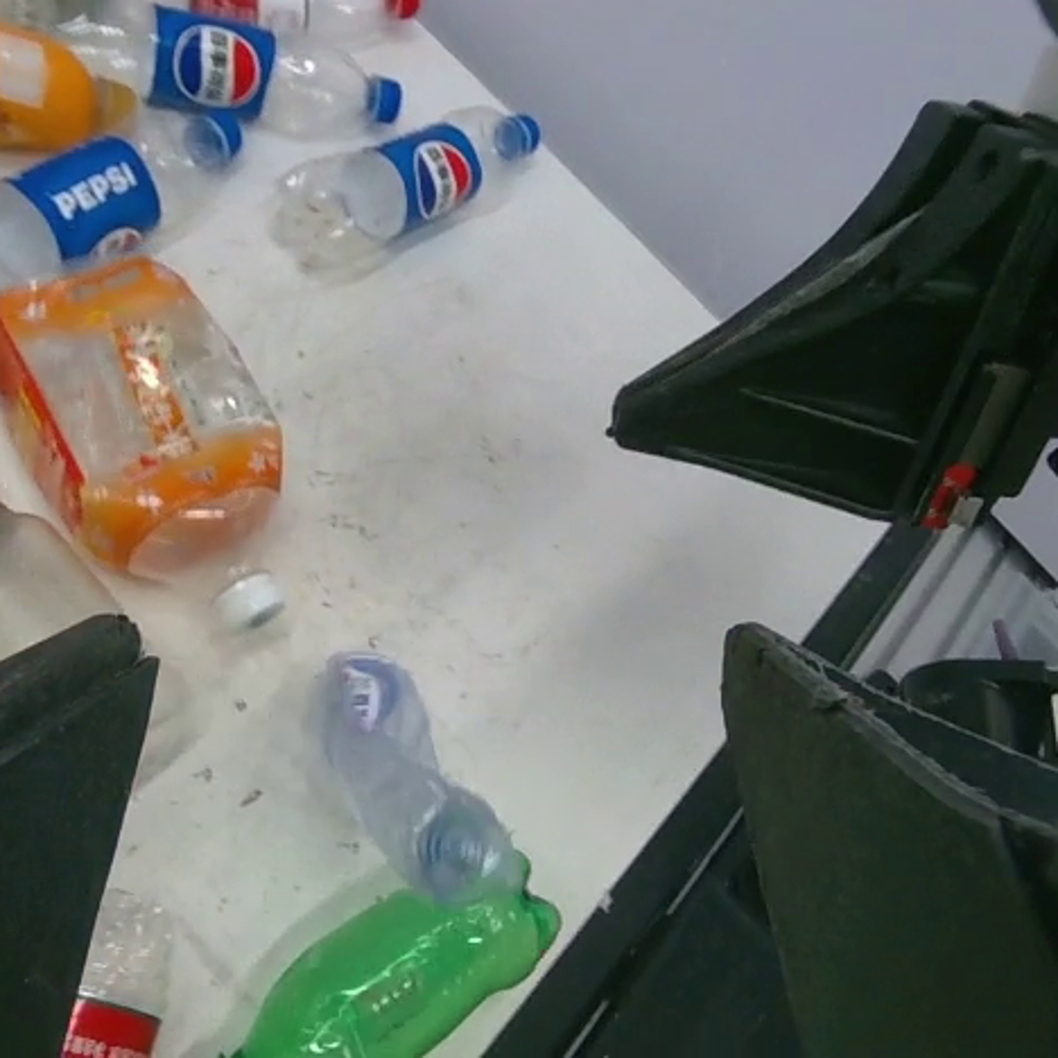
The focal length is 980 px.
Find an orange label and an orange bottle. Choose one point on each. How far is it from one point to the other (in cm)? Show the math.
Orange label: at (5, 87), depth ≈ 52.1 cm
Orange bottle: at (145, 430), depth ≈ 45.1 cm
Offset across the image ≈ 21.6 cm
Depth offset = 52.1 − 45.1 = 7.0 cm
Distance = √(offset across the image² + depth offset²) = √(21.6² + 7.0²) = 22.7 cm
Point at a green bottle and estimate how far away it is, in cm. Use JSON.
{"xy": [392, 980], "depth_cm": 38.0}
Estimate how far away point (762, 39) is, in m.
0.68
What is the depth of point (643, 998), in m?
0.48
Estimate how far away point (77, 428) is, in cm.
43.7
